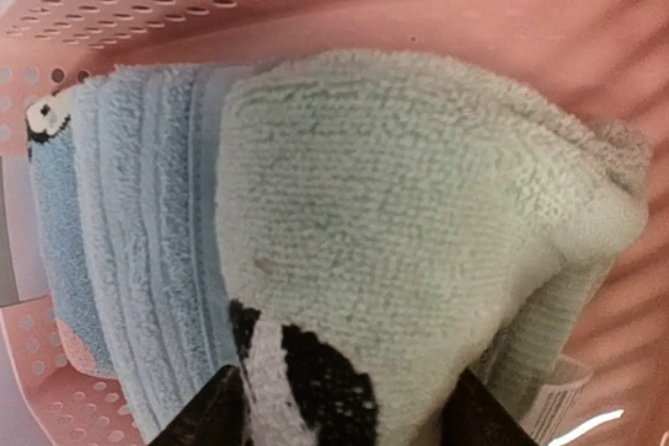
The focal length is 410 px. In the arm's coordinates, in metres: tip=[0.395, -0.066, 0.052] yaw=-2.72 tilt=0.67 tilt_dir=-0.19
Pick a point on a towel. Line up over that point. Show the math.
Towel: at (413, 202)
Spot straight below the gripper: (341, 388)
Error right in the picture ≈ 0.023 m
Error up in the picture ≈ 0.051 m
Picture right, in the arm's axes = (cos(yaw), sin(yaw)) = (cos(-2.72), sin(-2.72)) = (-0.912, -0.409)
Picture up, in the arm's axes = (-sin(yaw), cos(yaw)) = (0.409, -0.912)
Move = error right · picture right + error up · picture up = 0.023 · (-0.912, -0.409) + 0.051 · (0.409, -0.912) = (0.000, -0.056) m
Goal = tip + move = (0.395, -0.066) + (0.000, -0.056) = (0.395, -0.122) m
Length of the move = √(0.000² + (-0.056)²) = 0.056 m
Lined up to begin with (within 0.02 m)? 0.056 ≥ 0.02, so no
